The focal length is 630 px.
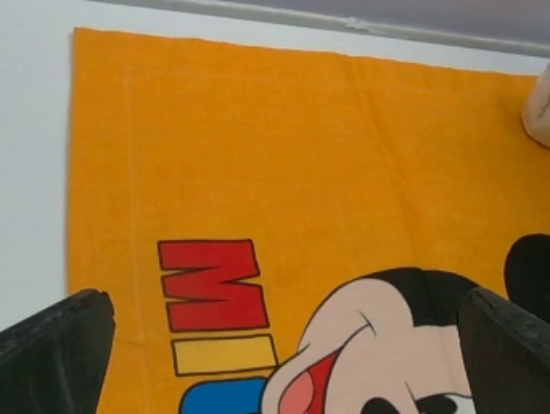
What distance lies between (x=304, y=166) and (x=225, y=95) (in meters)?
0.102

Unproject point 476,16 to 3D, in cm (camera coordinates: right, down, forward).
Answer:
(24.9, -23.4, 76.8)

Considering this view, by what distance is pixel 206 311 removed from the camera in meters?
0.454

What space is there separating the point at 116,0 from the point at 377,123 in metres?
0.295

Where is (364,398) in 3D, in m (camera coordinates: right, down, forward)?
(0.064, 0.138, 0.445)

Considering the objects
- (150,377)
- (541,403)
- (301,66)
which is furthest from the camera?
(301,66)

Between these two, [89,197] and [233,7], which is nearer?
[89,197]

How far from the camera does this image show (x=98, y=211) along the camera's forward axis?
18.93 inches

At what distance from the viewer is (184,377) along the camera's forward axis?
0.421 m

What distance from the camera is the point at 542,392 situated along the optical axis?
0.308ft

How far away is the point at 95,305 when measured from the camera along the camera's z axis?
0.459 feet

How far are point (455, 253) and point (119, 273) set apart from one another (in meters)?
0.285

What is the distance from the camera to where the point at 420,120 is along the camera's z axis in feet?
2.107

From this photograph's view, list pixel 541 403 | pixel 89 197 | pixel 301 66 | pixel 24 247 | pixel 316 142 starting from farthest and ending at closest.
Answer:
pixel 301 66
pixel 316 142
pixel 89 197
pixel 24 247
pixel 541 403

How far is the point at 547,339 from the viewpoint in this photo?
10.2 cm

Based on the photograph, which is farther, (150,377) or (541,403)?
(150,377)

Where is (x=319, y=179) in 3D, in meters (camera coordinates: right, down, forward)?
(0.040, -0.024, 0.557)

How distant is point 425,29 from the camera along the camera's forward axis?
2.517ft

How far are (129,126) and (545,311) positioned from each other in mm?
393

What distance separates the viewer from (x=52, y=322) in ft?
0.387

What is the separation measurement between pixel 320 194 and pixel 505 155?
0.229m

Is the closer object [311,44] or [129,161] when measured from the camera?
[129,161]

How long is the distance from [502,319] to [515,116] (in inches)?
24.80
